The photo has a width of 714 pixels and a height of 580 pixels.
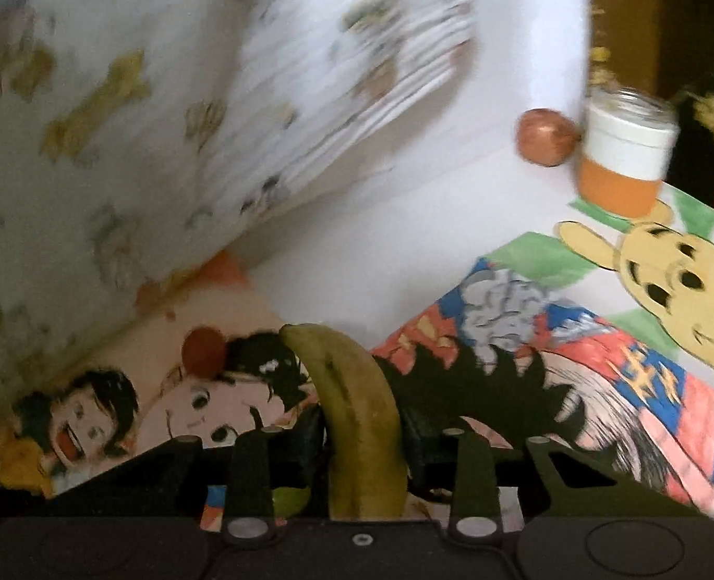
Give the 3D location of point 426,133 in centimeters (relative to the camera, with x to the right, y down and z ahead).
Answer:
(6.4, -14.7, 33.8)

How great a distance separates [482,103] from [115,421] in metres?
0.423

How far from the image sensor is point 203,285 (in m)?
0.267

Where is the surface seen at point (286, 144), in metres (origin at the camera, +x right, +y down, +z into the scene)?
(-0.046, -0.096, 0.241)

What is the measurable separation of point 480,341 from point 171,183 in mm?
204

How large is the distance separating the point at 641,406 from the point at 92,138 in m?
0.321

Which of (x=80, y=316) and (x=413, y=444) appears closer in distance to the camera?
(x=413, y=444)

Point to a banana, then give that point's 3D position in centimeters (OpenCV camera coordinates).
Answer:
(359, 421), at (0.1, 4.0, 11.5)

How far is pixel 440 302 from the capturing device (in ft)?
0.800

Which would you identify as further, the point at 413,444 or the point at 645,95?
the point at 645,95

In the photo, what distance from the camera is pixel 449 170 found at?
1.201 feet

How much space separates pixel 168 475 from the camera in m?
0.067

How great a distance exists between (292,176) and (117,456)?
211 mm

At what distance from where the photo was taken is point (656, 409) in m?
0.152

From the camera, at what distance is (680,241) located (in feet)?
0.834

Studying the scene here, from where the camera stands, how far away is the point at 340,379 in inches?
4.90

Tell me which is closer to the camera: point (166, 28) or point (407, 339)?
point (166, 28)

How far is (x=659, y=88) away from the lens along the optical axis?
0.895 feet
